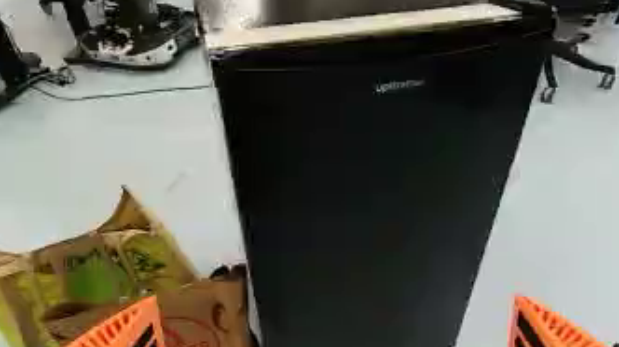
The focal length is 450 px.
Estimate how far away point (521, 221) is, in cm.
143.5
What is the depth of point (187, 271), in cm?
112.2
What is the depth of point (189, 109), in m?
2.000
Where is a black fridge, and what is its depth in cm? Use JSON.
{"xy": [373, 81], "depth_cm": 54.9}
